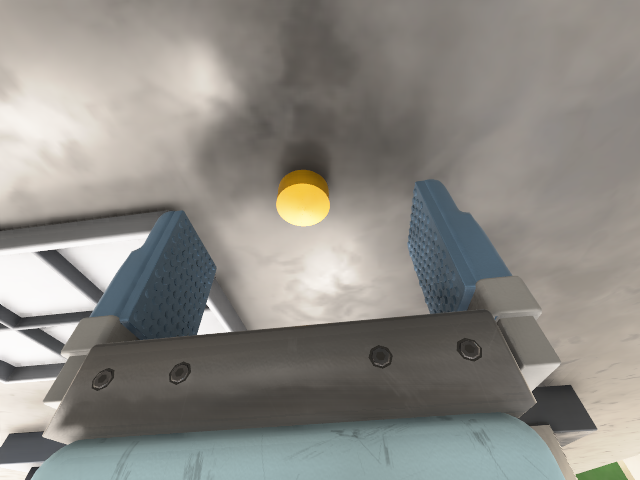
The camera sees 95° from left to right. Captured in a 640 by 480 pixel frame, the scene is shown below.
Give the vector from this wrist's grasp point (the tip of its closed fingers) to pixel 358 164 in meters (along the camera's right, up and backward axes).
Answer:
(0.026, 0.032, -0.009)

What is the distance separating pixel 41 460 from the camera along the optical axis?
1.370ft

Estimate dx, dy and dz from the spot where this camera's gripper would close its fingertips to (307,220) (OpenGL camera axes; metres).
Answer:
(0.001, 0.005, -0.016)

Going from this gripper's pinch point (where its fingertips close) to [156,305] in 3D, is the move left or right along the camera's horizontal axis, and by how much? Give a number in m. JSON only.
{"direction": "left", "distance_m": 0.047}

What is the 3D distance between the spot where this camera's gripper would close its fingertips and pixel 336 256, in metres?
0.060

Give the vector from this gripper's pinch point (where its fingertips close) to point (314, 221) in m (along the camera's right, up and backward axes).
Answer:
(0.005, 0.005, -0.017)

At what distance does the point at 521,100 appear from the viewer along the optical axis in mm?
121

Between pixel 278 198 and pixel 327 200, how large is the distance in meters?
0.023

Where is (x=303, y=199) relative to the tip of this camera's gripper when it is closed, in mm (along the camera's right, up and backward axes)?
(0, 14, -6)

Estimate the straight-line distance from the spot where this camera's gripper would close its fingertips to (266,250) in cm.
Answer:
5.7

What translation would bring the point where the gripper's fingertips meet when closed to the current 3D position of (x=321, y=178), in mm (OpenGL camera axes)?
(8, 25, -12)

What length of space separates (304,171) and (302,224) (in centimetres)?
2.7

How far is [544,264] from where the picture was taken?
0.196 meters

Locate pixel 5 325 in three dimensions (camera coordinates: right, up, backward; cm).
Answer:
(-22.6, -6.2, -21.0)

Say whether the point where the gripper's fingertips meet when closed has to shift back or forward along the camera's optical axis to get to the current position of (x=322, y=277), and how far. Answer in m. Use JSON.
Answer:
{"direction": "forward", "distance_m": 0.069}

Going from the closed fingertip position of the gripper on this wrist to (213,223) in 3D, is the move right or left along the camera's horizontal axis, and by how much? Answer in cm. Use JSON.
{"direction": "left", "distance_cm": 5.3}

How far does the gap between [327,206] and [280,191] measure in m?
0.024

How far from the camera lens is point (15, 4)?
96 mm

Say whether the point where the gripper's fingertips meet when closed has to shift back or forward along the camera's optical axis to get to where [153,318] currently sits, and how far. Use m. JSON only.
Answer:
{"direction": "back", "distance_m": 0.037}

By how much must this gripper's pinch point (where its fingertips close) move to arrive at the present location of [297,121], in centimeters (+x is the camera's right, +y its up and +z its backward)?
(-0.2, 4.6, 0.6)
